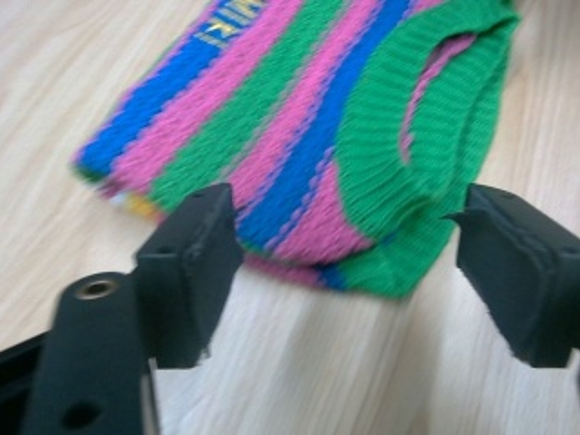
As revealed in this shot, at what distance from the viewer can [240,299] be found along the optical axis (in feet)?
0.45

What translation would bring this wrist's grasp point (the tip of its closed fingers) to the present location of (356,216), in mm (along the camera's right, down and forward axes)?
(4, -2, 24)

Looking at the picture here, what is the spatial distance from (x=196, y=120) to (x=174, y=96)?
0.02 metres

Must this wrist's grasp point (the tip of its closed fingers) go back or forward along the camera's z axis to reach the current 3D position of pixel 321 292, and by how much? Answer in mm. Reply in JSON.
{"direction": "forward", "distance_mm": 23}

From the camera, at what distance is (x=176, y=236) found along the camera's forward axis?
0.08m

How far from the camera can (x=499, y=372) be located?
0.373 feet

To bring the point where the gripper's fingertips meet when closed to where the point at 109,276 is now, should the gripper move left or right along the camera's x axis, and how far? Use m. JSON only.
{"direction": "left", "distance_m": 0.053}

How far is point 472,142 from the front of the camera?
0.15 meters

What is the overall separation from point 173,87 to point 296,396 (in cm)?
13.1

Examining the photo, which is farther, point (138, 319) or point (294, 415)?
point (294, 415)

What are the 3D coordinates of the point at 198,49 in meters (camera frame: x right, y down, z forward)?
(-0.040, -0.075, 0.179)

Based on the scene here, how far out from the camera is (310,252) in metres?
0.13

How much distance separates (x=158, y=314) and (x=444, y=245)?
9.5cm

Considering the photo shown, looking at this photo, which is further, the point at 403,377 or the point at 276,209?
the point at 276,209

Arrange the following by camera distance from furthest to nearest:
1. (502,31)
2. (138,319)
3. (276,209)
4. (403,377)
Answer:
(502,31)
(276,209)
(403,377)
(138,319)

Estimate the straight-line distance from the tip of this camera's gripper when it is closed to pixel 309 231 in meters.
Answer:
0.03

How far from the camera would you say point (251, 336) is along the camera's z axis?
13.2cm

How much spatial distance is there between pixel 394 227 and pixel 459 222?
0.03 m

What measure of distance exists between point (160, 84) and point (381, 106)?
94mm

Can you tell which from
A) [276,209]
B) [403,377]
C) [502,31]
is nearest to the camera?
[403,377]

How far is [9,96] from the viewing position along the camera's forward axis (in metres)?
0.21

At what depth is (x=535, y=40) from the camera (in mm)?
168

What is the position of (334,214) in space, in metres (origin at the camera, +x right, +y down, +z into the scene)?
(0.016, -0.001, 0.136)

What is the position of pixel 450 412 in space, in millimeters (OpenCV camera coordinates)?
(47, 57, 111)

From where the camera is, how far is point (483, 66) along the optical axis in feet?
0.52

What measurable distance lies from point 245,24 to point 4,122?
127 mm
